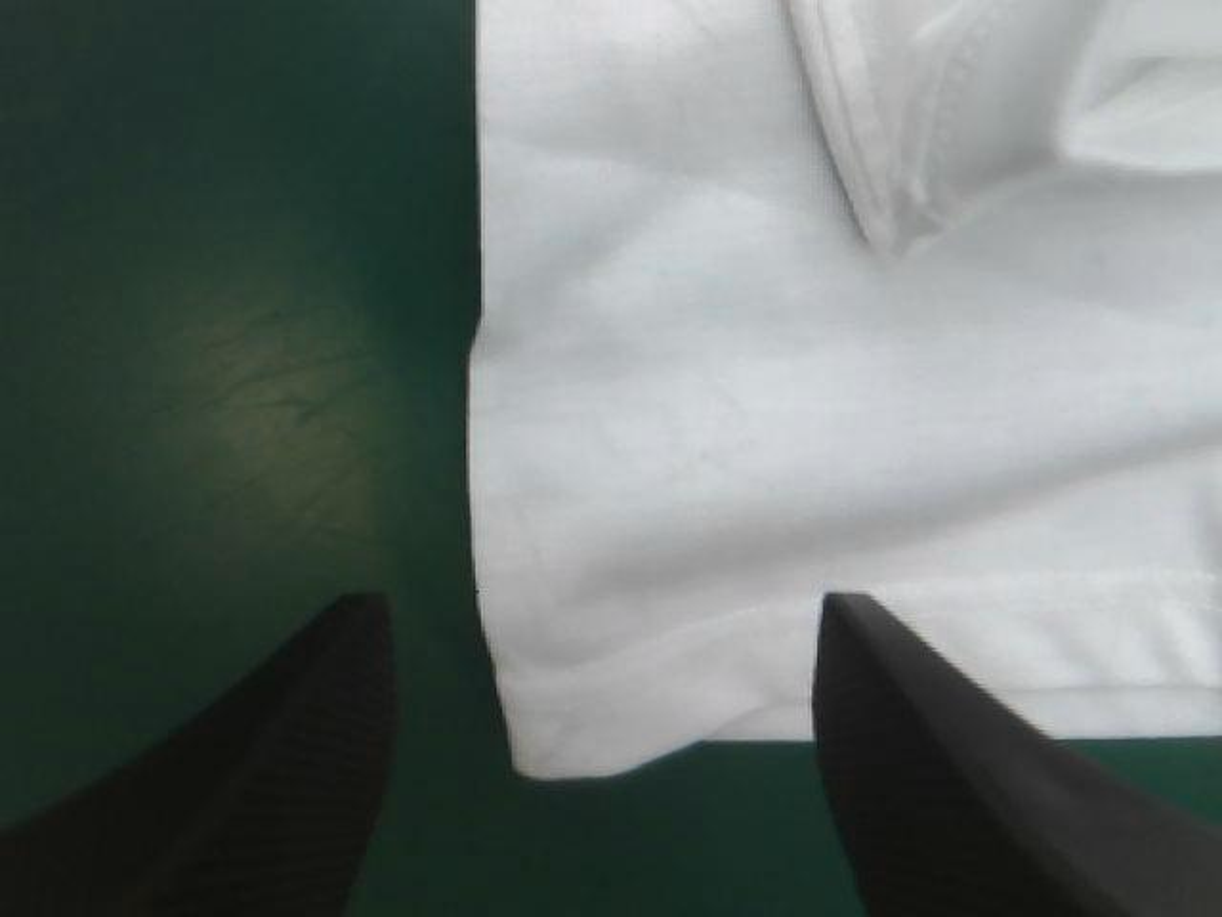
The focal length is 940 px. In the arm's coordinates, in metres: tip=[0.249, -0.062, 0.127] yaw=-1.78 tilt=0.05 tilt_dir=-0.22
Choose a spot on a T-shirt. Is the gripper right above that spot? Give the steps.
T-shirt: at (764, 478)
Spot straight below the gripper: (610, 515)
Error right in the image ≈ 0.026 m
Error up in the image ≈ 0.007 m
Image right, in the arm's axes = (cos(yaw), sin(yaw)) = (cos(-1.78), sin(-1.78)) = (-0.208, -0.978)
Image up, in the arm's axes = (-sin(yaw), cos(yaw)) = (0.978, -0.208)
Move = error right × image right + error up × image up = 0.026 × (-0.208, -0.978) + 0.007 × (0.978, -0.208) = (0.001, -0.027) m
Goal = tip + move = (0.249, -0.062) + (0.001, -0.027) = (0.250, -0.089) m
Distance to move = √(0.001² + (-0.027)²) = 0.027 m
Lined up (within 0.02 m)? 0.027 ≥ 0.02, so no
